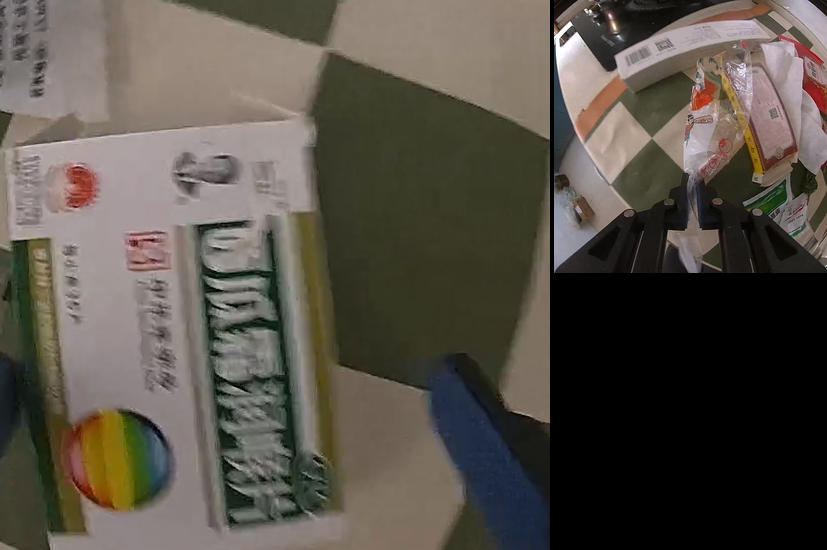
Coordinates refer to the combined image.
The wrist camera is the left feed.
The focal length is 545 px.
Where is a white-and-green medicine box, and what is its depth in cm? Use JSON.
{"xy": [185, 341], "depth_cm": 10.5}
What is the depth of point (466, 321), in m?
0.12
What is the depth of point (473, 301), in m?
0.13
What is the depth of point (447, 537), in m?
0.12
